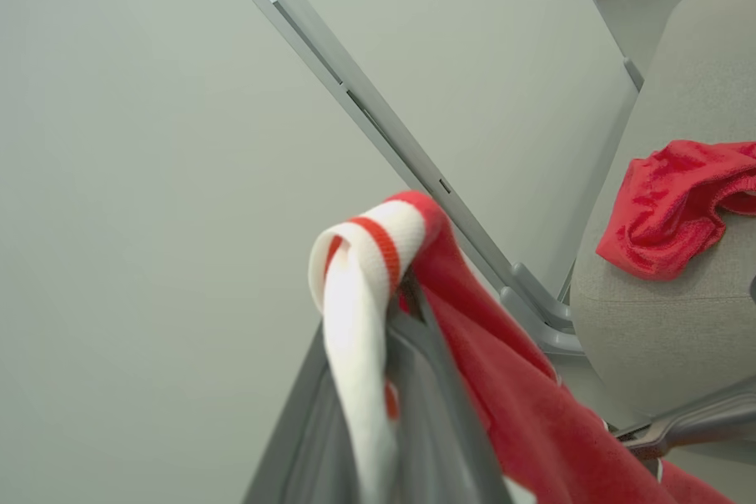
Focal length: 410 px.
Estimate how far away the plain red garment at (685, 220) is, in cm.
42.4
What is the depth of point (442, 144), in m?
0.78
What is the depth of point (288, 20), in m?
0.64
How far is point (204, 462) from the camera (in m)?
0.49
